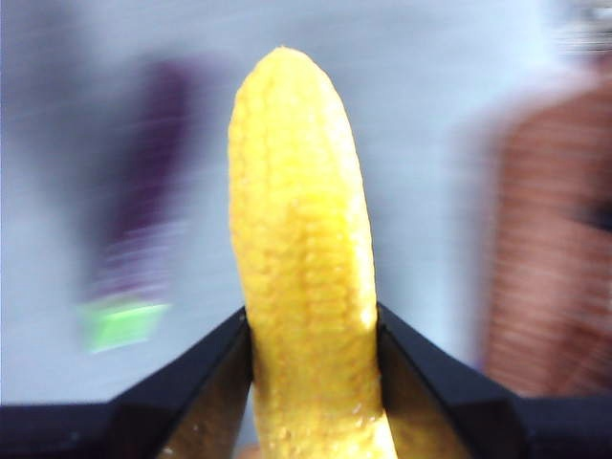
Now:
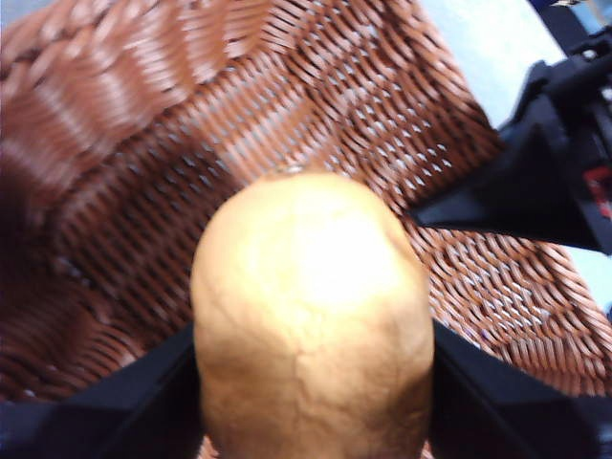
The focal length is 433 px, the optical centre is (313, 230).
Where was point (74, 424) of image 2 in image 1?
on the gripper
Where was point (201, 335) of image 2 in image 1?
moved
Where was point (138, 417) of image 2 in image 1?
on the gripper
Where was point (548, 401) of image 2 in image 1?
on the gripper
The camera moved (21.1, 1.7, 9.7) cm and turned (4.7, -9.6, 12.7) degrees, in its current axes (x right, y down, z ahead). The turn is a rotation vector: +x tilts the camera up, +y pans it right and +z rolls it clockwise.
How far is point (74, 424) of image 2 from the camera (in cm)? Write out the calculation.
Same point in image 1: it moves with the camera, so can't triangulate
Depth by eye ≈ 7.8 cm
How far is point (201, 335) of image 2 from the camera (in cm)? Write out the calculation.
Same point in image 1: it moved, so can't triangulate
Depth by eye ≈ 9.7 cm
